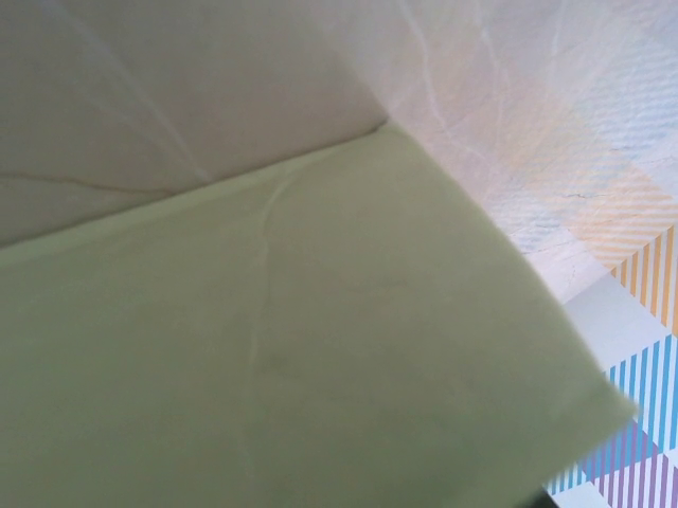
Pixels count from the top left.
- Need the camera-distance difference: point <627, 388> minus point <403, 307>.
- Depth difference is 34.7 centimetres.
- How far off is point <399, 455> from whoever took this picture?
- About 6.1 centimetres.
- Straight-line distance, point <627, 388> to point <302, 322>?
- Roughly 48.1 centimetres in a straight line.
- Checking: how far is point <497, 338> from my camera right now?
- Close to 7.4 centimetres.
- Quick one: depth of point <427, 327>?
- About 7.3 centimetres.
